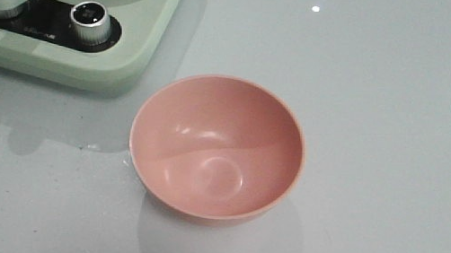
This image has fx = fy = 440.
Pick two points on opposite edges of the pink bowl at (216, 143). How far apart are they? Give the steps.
Actual size ~ 13.6 cm
Opposite edges: (130, 147), (303, 147)
Size in the image = 303 - 130 = 173 px
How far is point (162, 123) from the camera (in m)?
0.369
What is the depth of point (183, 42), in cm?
47.4
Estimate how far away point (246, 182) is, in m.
0.376
